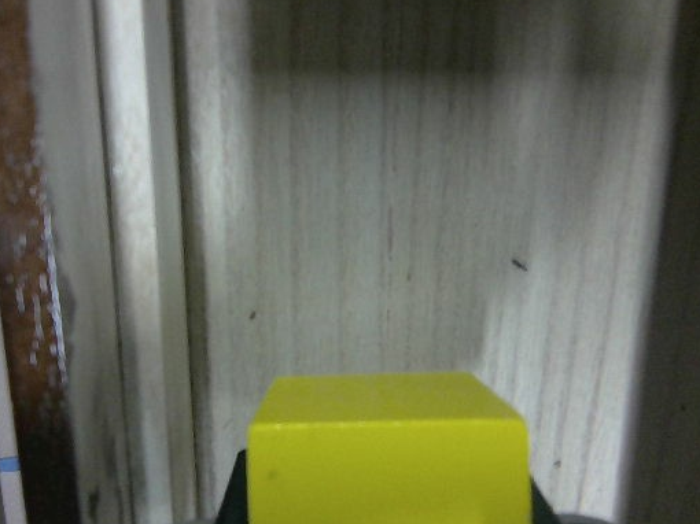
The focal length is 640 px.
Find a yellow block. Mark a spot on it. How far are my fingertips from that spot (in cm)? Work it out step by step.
Where the fingertips would meet: pixel (374, 481), depth ≈ 16.0 cm
Yellow block: pixel (386, 476), depth ≈ 11.6 cm
Ahead = object depth - fingertip depth = 11.6 - 16.0 = -4.4 cm
Right of the fingertips ≈ -0.1 cm
Down from the fingertips ≈ -1.7 cm
Distance = √(ahead² + right² + down²) = √((-4.4)² + (-0.1)² + (-1.7)²) = 4.7 cm
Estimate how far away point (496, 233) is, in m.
0.18
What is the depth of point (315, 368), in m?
0.18
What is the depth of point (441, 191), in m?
0.17
